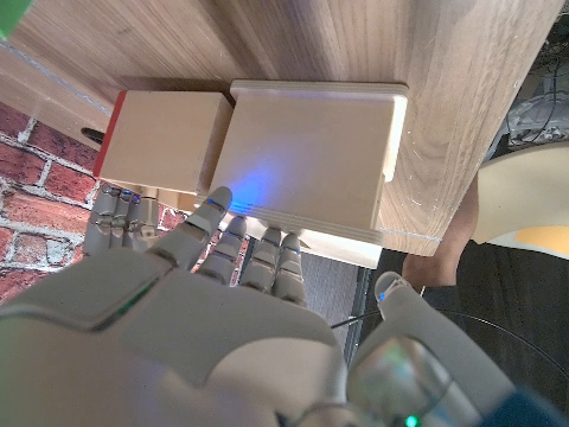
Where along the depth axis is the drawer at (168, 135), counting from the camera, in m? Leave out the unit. 0.259
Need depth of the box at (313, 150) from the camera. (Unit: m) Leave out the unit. 0.209
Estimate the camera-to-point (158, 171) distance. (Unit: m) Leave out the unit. 0.253
